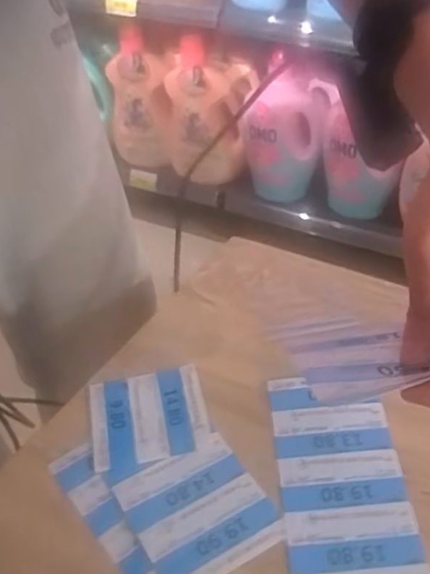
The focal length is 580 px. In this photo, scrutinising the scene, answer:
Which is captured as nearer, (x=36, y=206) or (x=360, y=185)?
(x=36, y=206)

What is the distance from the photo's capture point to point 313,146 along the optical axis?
1.357 meters

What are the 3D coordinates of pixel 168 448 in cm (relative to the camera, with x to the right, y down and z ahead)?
(-3.1, 11.1, 38.7)

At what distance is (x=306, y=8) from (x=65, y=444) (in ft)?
3.572

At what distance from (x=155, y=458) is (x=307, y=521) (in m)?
0.110

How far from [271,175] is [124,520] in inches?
44.78

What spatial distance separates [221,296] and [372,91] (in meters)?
0.224

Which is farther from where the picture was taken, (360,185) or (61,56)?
(360,185)

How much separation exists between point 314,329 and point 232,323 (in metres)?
0.068

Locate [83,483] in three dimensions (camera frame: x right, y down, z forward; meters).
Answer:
(-0.085, 0.129, 0.373)

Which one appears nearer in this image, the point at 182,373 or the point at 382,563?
the point at 382,563

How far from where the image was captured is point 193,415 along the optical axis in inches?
15.92

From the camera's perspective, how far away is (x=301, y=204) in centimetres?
137.0

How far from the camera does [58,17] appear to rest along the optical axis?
469 mm

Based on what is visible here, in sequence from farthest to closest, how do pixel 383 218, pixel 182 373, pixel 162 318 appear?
pixel 383 218 → pixel 162 318 → pixel 182 373

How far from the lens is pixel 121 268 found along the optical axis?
0.563 metres

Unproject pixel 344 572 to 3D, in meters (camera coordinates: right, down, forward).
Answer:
(0.074, 0.165, 0.310)

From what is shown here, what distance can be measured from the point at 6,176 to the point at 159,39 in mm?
1013

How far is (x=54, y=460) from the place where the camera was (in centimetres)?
38.9

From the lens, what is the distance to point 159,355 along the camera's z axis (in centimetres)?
45.7

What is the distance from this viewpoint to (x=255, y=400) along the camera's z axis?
1.349ft

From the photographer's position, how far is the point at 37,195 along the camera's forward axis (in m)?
0.509

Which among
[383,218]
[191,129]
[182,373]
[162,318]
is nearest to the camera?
[182,373]
